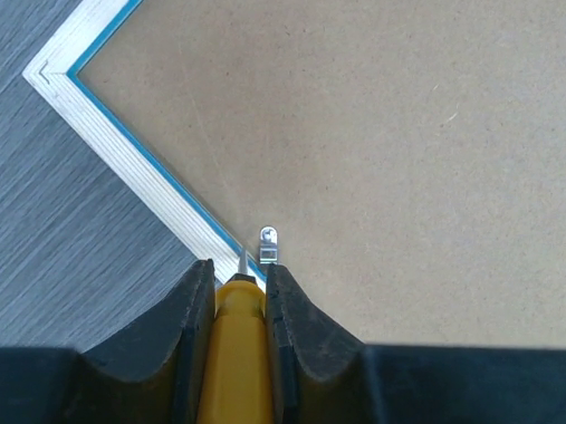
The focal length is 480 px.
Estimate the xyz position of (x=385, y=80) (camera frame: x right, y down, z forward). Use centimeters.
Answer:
(4.3, -5.5, 20.8)

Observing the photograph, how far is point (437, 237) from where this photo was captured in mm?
220

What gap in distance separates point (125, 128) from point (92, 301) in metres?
0.093

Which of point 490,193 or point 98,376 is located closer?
point 98,376

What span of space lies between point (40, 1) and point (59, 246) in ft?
0.383

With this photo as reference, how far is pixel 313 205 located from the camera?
0.221 metres

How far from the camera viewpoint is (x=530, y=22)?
201 millimetres

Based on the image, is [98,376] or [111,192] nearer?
[98,376]

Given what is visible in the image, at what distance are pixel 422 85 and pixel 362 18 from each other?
0.038 m

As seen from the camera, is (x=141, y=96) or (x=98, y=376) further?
(x=141, y=96)

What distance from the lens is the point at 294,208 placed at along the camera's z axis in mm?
221

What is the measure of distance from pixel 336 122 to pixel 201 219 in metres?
0.073

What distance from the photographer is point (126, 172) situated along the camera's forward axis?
21.0 cm

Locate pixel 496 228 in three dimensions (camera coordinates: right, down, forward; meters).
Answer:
(0.093, 0.007, 0.218)

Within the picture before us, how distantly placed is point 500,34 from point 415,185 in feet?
0.227

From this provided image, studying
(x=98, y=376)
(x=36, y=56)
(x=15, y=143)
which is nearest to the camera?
(x=98, y=376)

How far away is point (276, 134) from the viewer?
0.214m

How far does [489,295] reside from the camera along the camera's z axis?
0.225 m

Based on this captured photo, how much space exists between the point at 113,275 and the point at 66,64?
0.339 feet

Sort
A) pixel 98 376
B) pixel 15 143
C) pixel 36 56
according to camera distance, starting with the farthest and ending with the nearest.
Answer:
pixel 15 143
pixel 36 56
pixel 98 376

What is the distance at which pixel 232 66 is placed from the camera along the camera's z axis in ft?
0.686

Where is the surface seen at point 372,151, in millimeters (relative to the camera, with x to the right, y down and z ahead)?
(38, -26, 214)

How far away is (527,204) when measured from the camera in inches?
8.48
